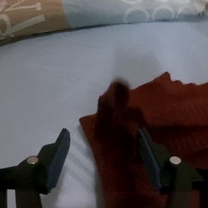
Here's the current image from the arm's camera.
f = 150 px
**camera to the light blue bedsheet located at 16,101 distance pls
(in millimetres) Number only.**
284

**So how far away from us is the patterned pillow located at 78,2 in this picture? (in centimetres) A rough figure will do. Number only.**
41

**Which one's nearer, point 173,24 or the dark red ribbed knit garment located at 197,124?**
dark red ribbed knit garment located at 197,124

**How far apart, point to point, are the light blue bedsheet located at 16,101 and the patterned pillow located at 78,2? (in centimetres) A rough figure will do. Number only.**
36

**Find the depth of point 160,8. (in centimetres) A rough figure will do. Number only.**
42

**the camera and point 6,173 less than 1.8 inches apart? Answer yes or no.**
No.

